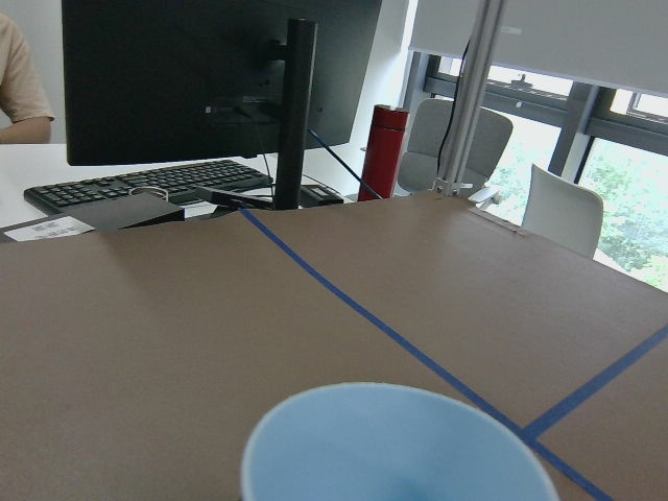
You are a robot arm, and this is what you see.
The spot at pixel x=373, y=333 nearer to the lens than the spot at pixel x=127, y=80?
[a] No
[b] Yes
[b] Yes
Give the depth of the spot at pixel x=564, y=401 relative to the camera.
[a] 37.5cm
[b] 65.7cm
[a] 37.5cm
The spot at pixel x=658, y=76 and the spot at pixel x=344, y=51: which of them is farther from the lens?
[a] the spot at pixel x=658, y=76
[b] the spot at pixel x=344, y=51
[a] the spot at pixel x=658, y=76
